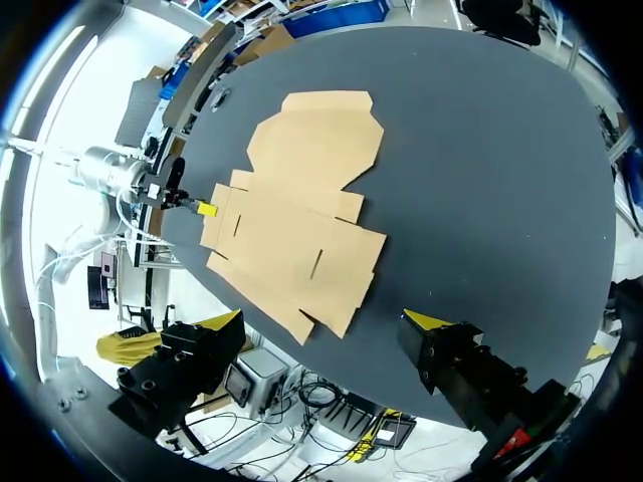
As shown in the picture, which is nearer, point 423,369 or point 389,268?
point 423,369

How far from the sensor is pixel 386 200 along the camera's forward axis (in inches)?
10.09

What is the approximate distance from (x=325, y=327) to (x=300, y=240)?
0.130m

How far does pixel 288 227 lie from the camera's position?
0.323 m

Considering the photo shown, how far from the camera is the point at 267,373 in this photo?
0.938m

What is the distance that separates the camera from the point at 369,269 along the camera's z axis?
0.828 ft

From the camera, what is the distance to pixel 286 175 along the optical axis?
338 mm

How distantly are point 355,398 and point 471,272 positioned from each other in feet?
3.229

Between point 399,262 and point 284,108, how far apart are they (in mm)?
358

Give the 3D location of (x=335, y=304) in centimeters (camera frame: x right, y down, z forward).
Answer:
(1.5, 8.2, 26.7)

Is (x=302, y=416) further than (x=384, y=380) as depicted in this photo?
Yes

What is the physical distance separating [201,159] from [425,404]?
0.754 metres

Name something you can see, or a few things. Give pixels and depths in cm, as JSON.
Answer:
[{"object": "whole box", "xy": [302, 215], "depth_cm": 31.4}]

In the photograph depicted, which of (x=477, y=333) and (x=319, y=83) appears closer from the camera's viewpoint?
(x=477, y=333)

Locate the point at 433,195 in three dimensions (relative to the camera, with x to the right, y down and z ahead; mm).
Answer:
(133, -56, 227)

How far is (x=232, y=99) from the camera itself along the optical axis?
19.68 inches

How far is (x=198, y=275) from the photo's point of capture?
44.9cm

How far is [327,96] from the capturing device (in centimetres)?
31.4
